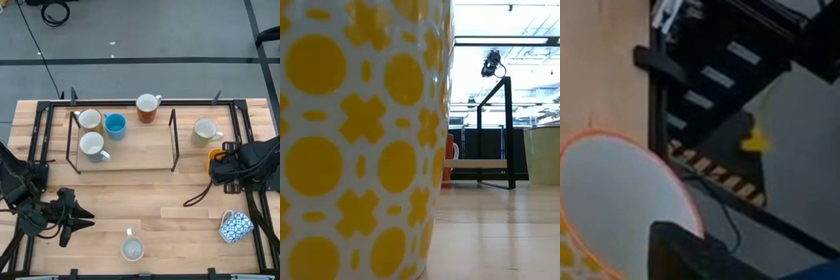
> What's the distance from my viewpoint to the surface at 732,75 (m)?
0.814 m.
> From the camera's point of view, which is nearer: the surface at 758,187 or the surface at 824,127?
The surface at 758,187.
> Ranking the surface at 624,124 and the surface at 762,215 by distance from the camera, which comes out farther?
The surface at 762,215.
> Tell me how far into the scene the surface at 652,31 sits, measured from the camera. Answer in m.
0.634 m.
> I want to know how far the surface at 560,178 is from the camera. Answer in m.
0.280 m.
